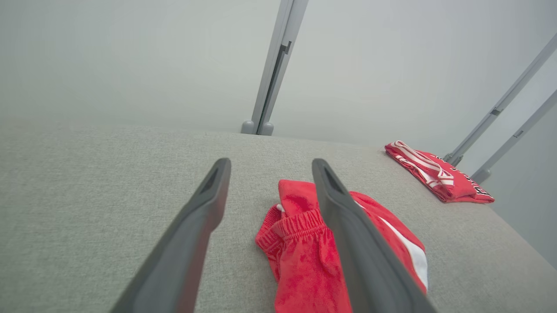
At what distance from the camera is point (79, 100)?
1.797 ft

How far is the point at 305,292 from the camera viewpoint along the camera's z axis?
0.163 metres

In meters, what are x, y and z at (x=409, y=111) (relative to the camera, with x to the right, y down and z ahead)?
(0.526, -0.155, 0.843)

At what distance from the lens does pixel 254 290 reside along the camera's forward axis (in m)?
0.194

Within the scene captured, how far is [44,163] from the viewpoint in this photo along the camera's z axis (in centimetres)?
24.2

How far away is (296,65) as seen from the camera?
25.13 inches

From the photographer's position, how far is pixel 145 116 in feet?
2.029

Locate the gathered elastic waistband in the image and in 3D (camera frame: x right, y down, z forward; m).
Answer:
(300, 219), at (0.021, 0.062, 0.189)

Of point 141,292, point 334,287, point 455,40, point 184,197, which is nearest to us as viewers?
point 141,292

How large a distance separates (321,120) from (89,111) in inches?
28.05

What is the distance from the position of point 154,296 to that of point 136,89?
654 millimetres

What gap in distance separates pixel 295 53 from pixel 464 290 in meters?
0.610

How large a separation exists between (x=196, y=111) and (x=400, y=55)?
675mm

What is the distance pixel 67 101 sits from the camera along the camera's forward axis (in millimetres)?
542

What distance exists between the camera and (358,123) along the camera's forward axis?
830mm

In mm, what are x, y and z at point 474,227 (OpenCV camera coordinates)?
(359, 142, 373)

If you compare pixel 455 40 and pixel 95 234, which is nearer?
pixel 95 234

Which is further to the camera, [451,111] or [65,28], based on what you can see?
[451,111]
